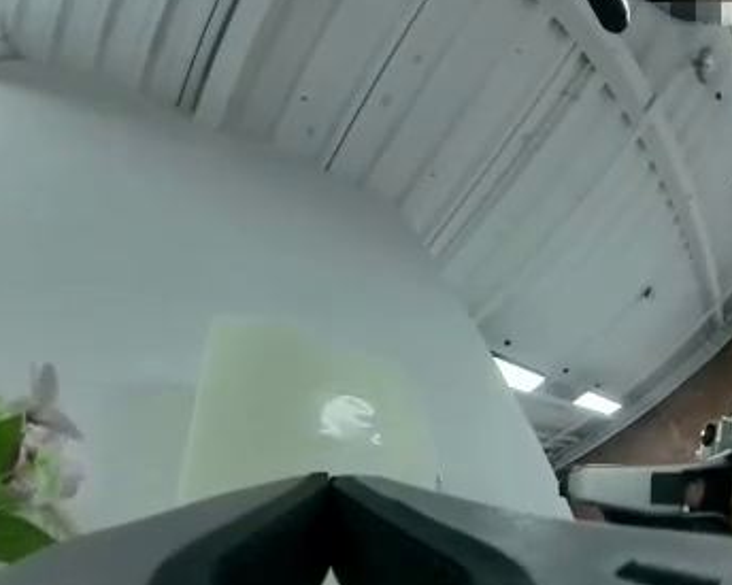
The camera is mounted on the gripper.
The photo places point (222, 288) at a depth of 49.9 centimetres.
The Euclidean distance from point (377, 301) to point (439, 96) measures 122.5 centimetres.
Measured point to point, point (479, 301) and point (122, 209) are 222.8 centimetres apart.
Of point (377, 301) and point (62, 279), the shallower in depth is point (62, 279).
Point (122, 209) lies at roughly 49.4 centimetres from the camera.
From the camera's viewpoint, the farther of point (496, 145) and point (479, 301) is point (479, 301).
The actual distance between point (496, 145) and point (222, 288) is close to 167.2 centimetres.
